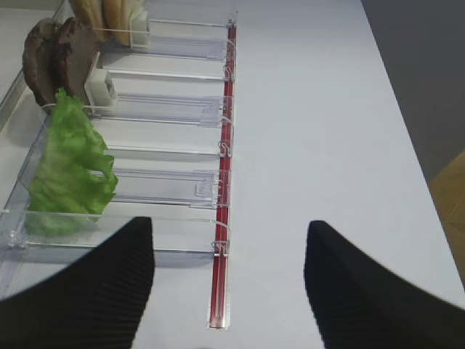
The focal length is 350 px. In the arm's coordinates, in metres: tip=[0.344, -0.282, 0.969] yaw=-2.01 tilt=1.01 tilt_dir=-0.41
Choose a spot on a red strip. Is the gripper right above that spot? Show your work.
Red strip: at (224, 190)
Where the gripper would land: (240, 335)
Offset right in the image: about -0.014 m
Offset up in the image: about 0.125 m
Image right, in the arm's axes = (cos(yaw), sin(yaw)) = (cos(-2.01), sin(-2.01)) = (-0.425, -0.905)
Image up, in the arm's axes = (-sin(yaw), cos(yaw)) = (0.905, -0.425)
Move = offset right * image right + offset up * image up = -0.014 * (-0.425, -0.905) + 0.125 * (0.905, -0.425) = (0.119, -0.040) m
Goal = tip + move = (0.344, -0.282) + (0.119, -0.040) = (0.463, -0.322) m
Distance to move = sqrt(0.119^2 + (-0.040)^2) = 0.126 m
Lined up (within 0.02 m)? 0.126 >= 0.02, so no
